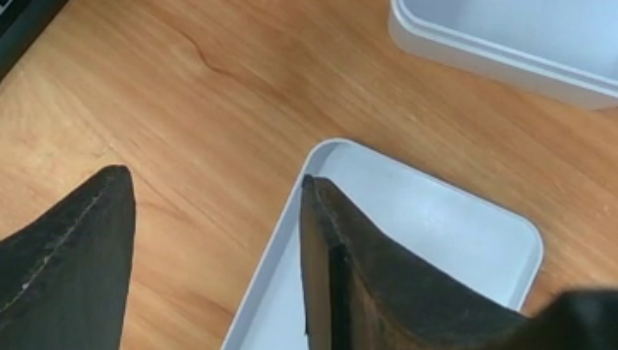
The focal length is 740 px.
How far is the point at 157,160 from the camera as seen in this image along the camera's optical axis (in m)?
0.32

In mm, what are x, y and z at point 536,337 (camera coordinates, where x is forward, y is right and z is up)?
(39, 11, -8)

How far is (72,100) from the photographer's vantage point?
325 mm

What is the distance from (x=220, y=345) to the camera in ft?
1.06

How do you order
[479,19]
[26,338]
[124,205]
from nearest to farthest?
[26,338]
[124,205]
[479,19]

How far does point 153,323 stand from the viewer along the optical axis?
0.33 m

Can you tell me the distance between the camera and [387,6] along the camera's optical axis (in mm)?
313

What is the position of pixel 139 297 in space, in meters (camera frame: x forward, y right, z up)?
(0.325, -0.075, -0.053)

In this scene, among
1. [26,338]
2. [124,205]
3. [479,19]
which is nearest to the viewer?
[26,338]

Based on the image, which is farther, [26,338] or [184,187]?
[184,187]

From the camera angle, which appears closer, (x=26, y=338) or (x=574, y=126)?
(x=26, y=338)

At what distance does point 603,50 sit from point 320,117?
11.8 cm

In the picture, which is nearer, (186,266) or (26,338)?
(26,338)

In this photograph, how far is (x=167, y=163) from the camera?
322 millimetres

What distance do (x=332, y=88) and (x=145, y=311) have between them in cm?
12.7

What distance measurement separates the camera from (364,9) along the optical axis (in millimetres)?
314

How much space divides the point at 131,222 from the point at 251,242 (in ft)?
0.58

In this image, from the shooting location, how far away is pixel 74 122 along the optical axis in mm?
325

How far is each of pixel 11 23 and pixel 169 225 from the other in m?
0.11

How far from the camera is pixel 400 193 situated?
314 millimetres

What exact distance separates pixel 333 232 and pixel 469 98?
8.57 inches

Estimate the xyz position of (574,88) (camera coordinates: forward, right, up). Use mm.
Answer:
(270, 94, 32)

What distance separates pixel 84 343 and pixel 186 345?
0.740 ft
